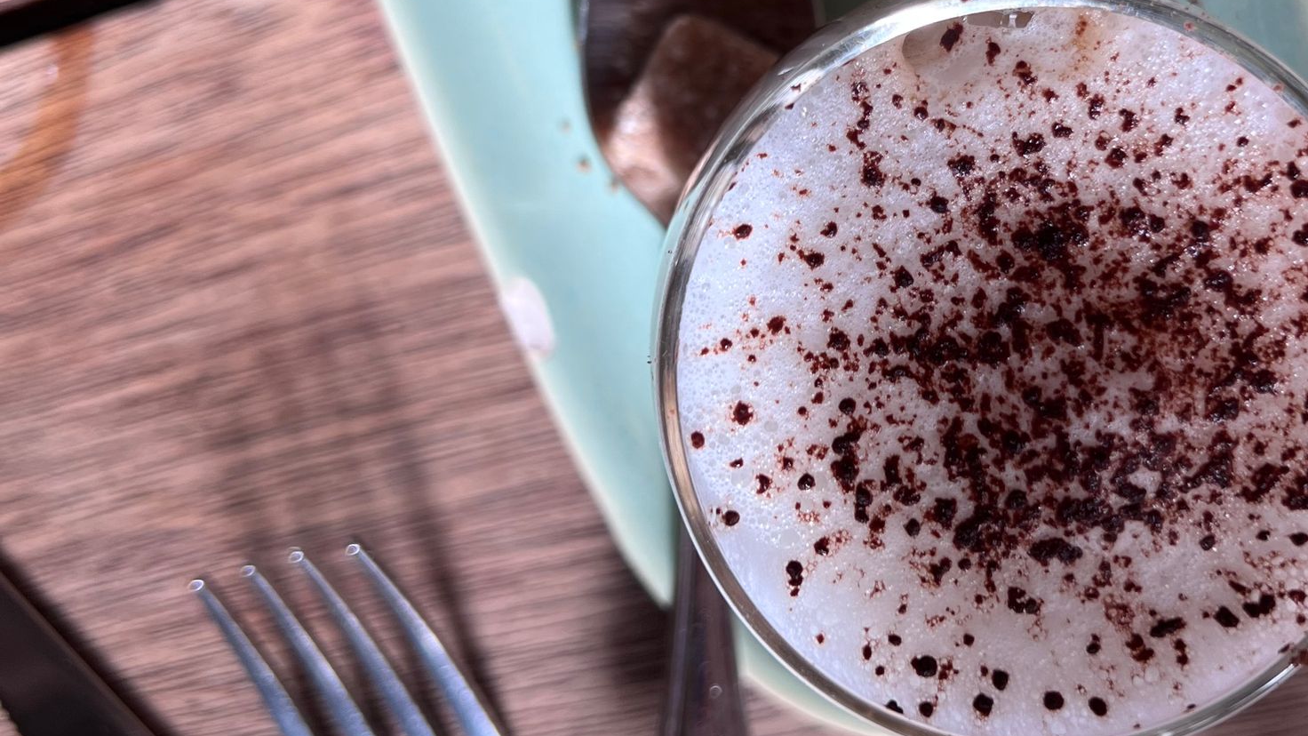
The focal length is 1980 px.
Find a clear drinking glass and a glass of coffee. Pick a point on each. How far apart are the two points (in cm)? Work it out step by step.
Clear drinking glass: at (975, 10), depth ≈ 20.4 cm
Glass of coffee: at (1039, 365), depth ≈ 21.1 cm
Gap across the image ≈ 3.8 cm
Depth gap = 21.1 - 20.4 = 0.7 cm
Distance = √(gap across the image² + depth gap²) = √(3.8² + 0.7²) = 3.9 cm
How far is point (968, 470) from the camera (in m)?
0.210
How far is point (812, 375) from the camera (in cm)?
21.0
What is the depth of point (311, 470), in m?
0.242
